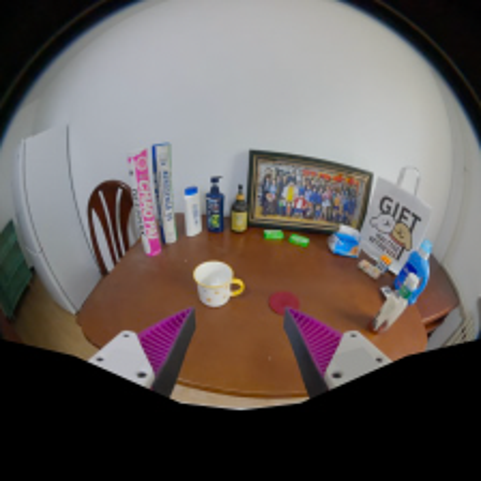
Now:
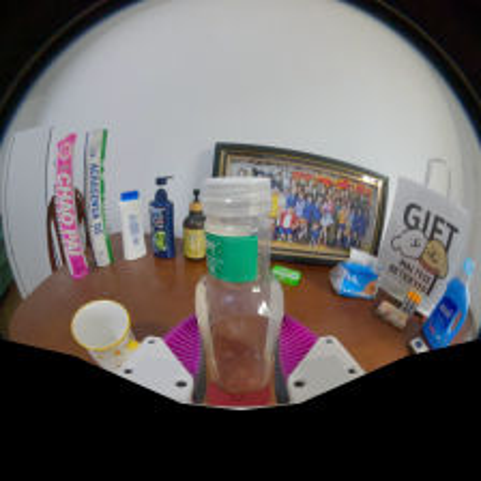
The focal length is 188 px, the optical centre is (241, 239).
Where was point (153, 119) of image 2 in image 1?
[192, 125]
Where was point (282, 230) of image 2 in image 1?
[296, 210]
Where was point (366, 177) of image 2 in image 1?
[355, 173]
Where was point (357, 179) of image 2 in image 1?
[349, 175]
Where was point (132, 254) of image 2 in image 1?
[192, 232]
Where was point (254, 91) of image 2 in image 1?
[275, 106]
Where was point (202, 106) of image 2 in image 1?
[235, 117]
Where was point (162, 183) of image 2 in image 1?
[215, 181]
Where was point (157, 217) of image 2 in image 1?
[213, 205]
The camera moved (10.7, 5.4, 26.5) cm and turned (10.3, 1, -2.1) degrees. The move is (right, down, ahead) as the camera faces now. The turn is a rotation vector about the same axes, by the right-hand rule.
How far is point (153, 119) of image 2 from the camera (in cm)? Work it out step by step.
Match in image 1: (192, 125)
Lens distortion: too large to triangulate
Depth by eye ≈ 52.6 cm
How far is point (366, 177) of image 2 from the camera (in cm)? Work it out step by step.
Match in image 1: (355, 173)
Lens distortion: too large to triangulate
Depth by eye ≈ 49.7 cm
